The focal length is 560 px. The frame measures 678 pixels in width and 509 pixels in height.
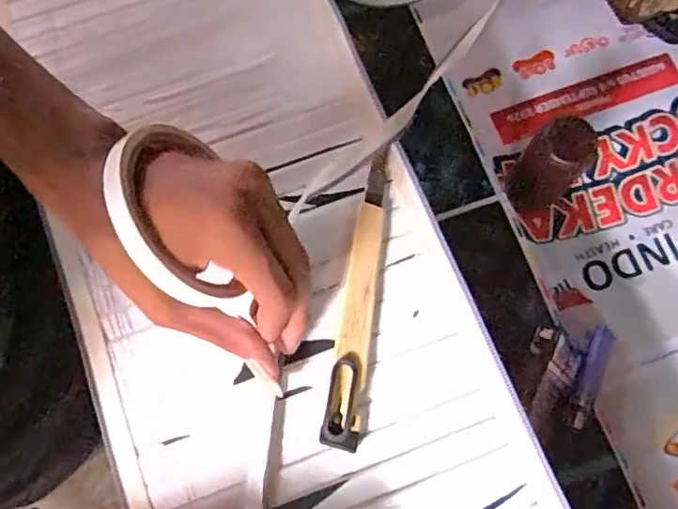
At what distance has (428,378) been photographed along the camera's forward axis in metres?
0.299

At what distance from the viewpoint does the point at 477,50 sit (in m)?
0.509

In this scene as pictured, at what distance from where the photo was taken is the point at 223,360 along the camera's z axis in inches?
11.82

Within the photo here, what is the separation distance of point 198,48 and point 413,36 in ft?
0.793

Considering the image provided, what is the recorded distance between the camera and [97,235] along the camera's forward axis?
24.4 cm

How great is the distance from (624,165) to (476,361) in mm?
280

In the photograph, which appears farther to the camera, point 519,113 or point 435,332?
point 519,113

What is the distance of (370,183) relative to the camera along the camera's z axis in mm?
326

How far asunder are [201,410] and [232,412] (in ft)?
0.055

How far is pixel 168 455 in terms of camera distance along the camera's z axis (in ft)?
0.948

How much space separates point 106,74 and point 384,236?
0.656 ft

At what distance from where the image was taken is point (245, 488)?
28.2cm

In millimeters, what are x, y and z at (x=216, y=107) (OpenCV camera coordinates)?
(-75, -90, 344)

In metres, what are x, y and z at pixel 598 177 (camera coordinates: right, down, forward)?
(0.220, -0.065, 0.475)

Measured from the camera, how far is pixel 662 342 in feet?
1.463

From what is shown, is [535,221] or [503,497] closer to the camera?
[503,497]

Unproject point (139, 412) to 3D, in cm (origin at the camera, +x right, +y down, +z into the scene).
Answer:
(-10.5, 8.3, 29.5)

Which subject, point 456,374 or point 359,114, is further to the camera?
point 359,114

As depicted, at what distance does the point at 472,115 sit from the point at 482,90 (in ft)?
0.082

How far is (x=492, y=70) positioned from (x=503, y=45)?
2.9 centimetres

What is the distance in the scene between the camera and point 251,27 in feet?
1.154

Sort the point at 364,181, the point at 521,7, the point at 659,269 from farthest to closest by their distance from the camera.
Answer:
1. the point at 521,7
2. the point at 659,269
3. the point at 364,181

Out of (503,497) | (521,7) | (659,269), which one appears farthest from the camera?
(521,7)
